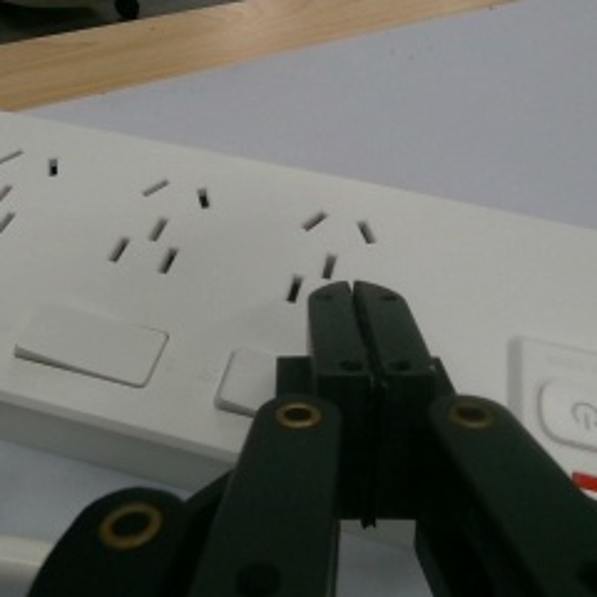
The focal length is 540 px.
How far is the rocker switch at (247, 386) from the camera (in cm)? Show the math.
Physical size ~ 1.4 cm
Opposite edges: (239, 412), (259, 350)
Apparent size = sqrt((259 - 239)**2 + (412 - 350)**2) = 65 px
Depth = focal length * physical size / apparent size = 540 * 1.4 / 65 = 11.6 cm
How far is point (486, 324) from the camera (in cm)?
12.3
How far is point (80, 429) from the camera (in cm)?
10.9
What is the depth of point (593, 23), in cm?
27.4
